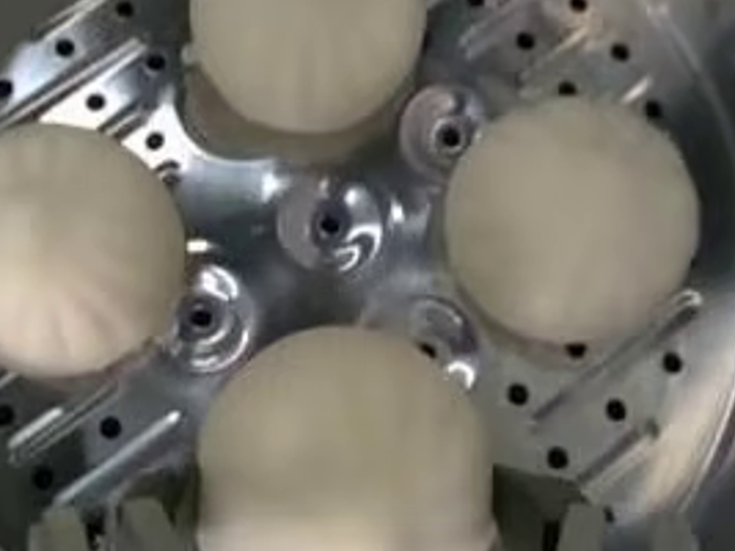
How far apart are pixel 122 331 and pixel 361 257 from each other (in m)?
0.081

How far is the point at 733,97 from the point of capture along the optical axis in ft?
0.956

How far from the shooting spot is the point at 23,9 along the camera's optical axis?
30.0 centimetres

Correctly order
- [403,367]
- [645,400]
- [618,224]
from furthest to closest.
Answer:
[645,400]
[618,224]
[403,367]

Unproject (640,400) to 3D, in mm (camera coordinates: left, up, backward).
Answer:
(-85, -39, -292)

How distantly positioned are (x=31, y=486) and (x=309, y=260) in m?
0.110

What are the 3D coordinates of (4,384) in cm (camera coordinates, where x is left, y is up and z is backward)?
(11.2, -3.3, -27.3)

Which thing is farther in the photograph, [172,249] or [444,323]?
[444,323]

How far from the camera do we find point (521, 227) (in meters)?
0.272

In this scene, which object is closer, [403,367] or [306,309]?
[403,367]

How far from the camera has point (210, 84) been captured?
0.302 m

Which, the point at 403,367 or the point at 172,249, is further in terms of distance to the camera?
the point at 172,249

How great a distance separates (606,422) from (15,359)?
0.590 ft

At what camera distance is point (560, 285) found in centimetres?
27.1

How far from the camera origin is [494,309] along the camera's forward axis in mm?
286

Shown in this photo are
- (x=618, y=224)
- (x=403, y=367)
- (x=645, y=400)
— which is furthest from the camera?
(x=645, y=400)

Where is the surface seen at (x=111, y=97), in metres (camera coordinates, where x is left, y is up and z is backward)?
(0.085, 0.059, -0.299)

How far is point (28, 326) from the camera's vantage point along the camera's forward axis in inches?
9.66

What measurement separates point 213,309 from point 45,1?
12.1cm

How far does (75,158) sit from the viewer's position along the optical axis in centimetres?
25.1

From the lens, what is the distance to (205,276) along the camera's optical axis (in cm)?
28.9

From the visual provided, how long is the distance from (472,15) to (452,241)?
0.084 metres
